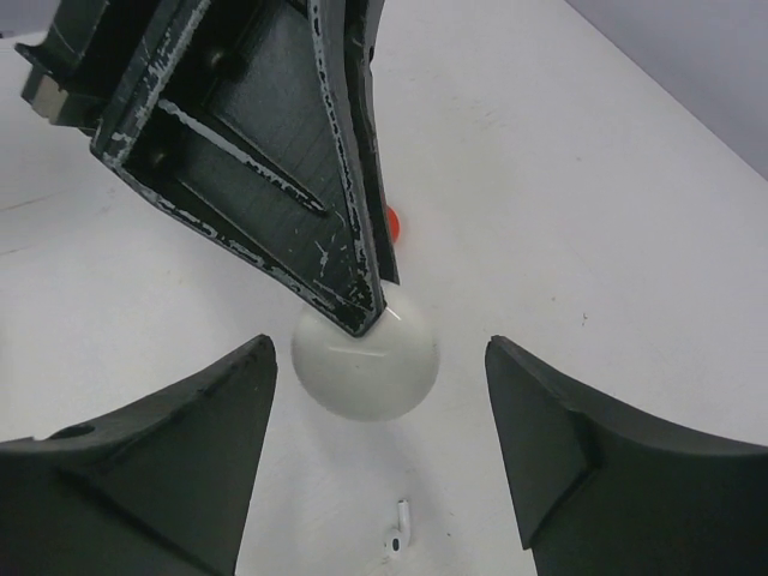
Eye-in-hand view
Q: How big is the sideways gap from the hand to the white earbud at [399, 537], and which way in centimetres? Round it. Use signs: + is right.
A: 1
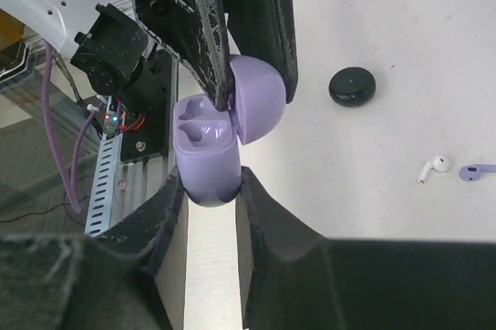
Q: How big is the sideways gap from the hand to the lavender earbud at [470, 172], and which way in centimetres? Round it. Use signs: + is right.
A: 22
